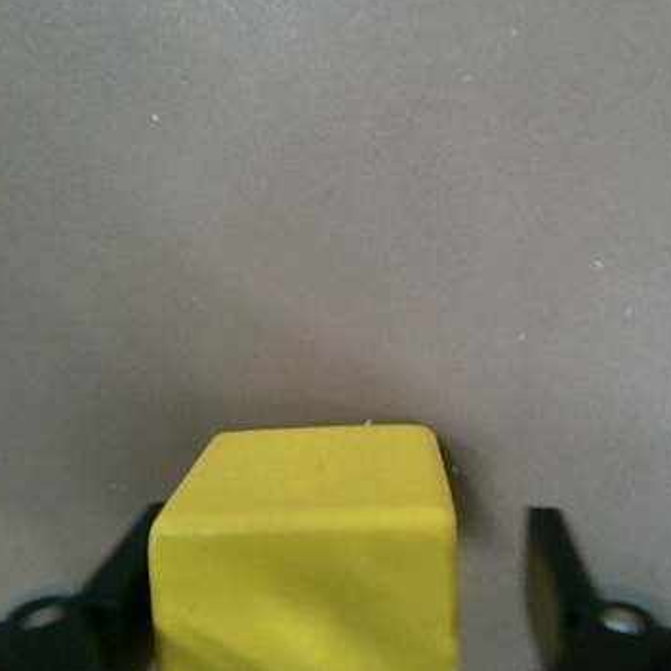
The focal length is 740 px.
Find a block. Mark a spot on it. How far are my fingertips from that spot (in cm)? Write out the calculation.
Where the fingertips would meet: pixel (362, 538), depth ≈ 16.4 cm
Block: pixel (302, 551), depth ≈ 10.9 cm
Forward = object depth - fingertip depth = 10.9 - 16.4 = -5.5 cm
Right of the fingertips ≈ -0.5 cm
Down from the fingertips ≈ -1.8 cm
Straight-line distance = √(forward² + right² + down²) = √((-5.5)² + (-0.5)² + (-1.8)²) = 5.8 cm
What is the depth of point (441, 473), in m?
0.131
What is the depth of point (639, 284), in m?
0.162
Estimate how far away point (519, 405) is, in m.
0.163
